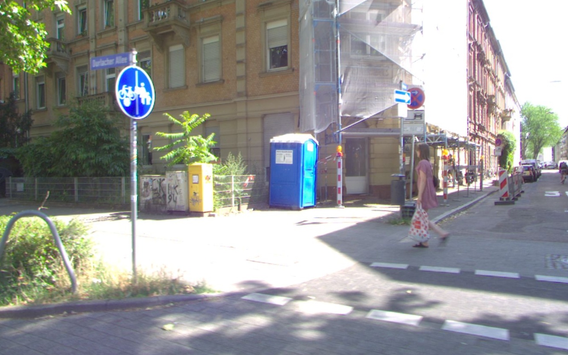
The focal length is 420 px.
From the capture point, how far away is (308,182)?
1315cm

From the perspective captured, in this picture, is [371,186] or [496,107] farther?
[496,107]

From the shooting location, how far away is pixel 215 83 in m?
19.0

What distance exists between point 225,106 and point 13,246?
14280mm

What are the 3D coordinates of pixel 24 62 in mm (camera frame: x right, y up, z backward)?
(-6964, 2964, -11201)

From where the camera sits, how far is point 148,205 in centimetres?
1214

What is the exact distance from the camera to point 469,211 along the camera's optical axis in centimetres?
1542

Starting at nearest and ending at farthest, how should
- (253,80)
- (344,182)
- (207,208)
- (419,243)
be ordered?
1. (419,243)
2. (207,208)
3. (344,182)
4. (253,80)

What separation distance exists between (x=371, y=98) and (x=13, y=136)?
828 inches

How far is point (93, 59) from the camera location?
209 inches

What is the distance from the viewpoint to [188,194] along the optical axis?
11.2 metres

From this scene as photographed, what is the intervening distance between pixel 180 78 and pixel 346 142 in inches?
352

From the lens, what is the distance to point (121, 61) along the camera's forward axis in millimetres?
5087

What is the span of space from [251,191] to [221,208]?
9.51 ft

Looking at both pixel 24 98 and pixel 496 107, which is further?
pixel 496 107

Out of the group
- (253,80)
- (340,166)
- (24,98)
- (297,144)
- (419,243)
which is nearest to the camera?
(419,243)

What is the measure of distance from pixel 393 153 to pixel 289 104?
15.1 feet

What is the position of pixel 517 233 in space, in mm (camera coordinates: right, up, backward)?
(5311, -1211, -9645)

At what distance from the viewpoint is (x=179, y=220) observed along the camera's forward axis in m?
10.5

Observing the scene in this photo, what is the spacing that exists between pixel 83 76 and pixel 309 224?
20.4 metres

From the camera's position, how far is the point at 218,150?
1956cm

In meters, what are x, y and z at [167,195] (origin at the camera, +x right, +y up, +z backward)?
(-3.17, -0.47, -11.48)
